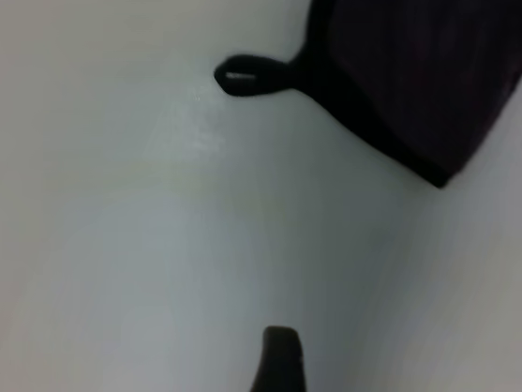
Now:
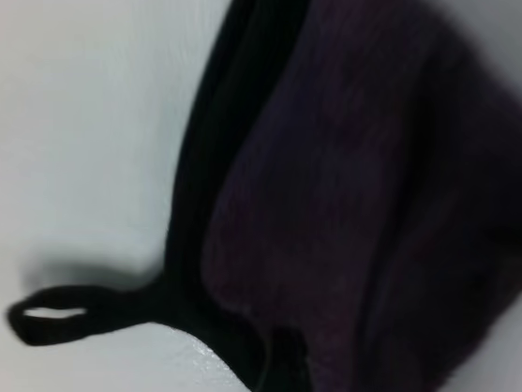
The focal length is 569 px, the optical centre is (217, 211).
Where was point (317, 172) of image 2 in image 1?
[421, 1]
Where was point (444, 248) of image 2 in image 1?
[484, 72]
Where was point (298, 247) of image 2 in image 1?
[398, 51]
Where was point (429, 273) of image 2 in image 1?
[472, 89]
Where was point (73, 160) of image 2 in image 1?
out of view
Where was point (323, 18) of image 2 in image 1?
out of view
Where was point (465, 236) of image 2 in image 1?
[497, 66]
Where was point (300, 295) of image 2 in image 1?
[390, 88]
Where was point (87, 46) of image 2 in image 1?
out of view
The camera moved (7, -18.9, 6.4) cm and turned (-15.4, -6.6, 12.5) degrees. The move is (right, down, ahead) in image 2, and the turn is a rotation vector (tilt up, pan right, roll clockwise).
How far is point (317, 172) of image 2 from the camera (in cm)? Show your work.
Match in image 1: (421, 1)
Lens distortion: small
Without the rotation = (421, 1) rotated by (15.4, 6.6, -12.5) degrees = (459, -273)
Disparity in y = -273 - 172 = -445 px
Pixels from centre = -273 - 211 = -484 px
Depth = (focal length * move down - pixels from centre * move ahead) / disparity = (569 * (-18.9) - (-484) * 6.4) / (-445) = (-10754.1 - (-3097.6)) / (-445) = -7656.5 / (-445) = 17.2 cm
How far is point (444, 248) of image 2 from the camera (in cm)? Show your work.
Match in image 1: (484, 72)
Lens distortion: small
Without the rotation = (484, 72) rotated by (15.4, 6.6, -12.5) degrees = (548, -199)
Disparity in y = -199 - 248 = -447 px
Pixels from centre = -199 - 211 = -410 px
Depth = (focal length * move down - pixels from centre * move ahead) / disparity = (569 * (-18.9) - (-410) * 6.4) / (-447) = (-10754.1 - (-2624)) / (-447) = -8130.1 / (-447) = 18.2 cm
